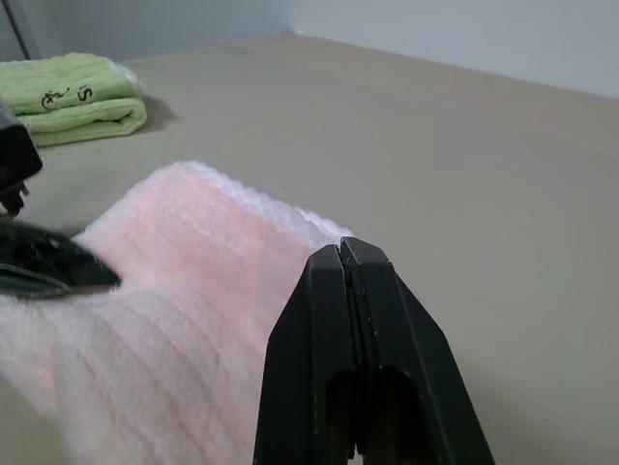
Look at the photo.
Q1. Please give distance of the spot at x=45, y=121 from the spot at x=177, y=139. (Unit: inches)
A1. 4.8 in

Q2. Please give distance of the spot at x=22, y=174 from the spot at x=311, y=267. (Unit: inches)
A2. 7.6 in

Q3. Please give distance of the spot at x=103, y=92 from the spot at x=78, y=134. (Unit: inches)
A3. 1.9 in

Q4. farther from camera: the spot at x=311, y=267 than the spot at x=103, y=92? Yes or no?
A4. No

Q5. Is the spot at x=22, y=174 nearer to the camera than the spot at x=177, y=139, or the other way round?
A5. The spot at x=22, y=174

